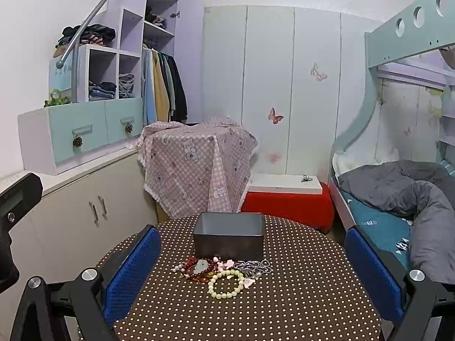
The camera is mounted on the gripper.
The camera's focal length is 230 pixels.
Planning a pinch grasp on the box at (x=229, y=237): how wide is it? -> 5.5 inches
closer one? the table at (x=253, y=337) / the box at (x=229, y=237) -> The table
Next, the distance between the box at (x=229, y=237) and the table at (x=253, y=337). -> 7.9 inches
